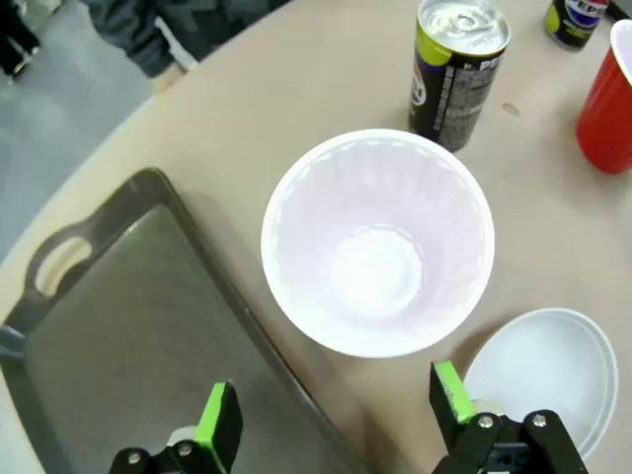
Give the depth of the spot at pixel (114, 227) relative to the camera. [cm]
27.8cm.
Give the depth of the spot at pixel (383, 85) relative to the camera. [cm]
27.0cm.
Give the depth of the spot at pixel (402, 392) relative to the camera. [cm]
22.0cm.
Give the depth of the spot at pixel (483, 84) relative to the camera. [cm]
17.0cm.
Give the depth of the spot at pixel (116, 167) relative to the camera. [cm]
29.8cm.
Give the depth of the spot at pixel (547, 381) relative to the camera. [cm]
19.7cm.
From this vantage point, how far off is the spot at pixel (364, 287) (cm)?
23.4cm.
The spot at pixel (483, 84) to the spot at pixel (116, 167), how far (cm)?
31.0cm.
